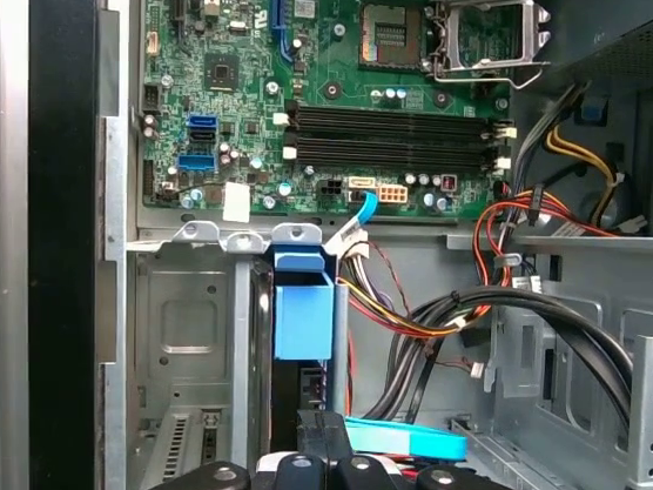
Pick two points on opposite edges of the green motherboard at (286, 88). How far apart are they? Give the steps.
Physical span ~ 24.3 cm
Endpoints: (144, 85), (508, 95)
Apparent span = sqrt((508 - 144)**2 + (95 - 85)**2) = 364 px
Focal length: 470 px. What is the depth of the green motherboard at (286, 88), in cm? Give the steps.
Depth = focal length * physical span / apparent span = 470 * 24.3 / 364 = 31.4 cm
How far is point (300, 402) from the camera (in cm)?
17.0
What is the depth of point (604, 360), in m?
0.220
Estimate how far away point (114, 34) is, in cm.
14.2
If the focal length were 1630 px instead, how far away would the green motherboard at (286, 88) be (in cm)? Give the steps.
Depth = focal length * physical span / apparent span = 1630 * 24.3 / 364 = 108.8 cm
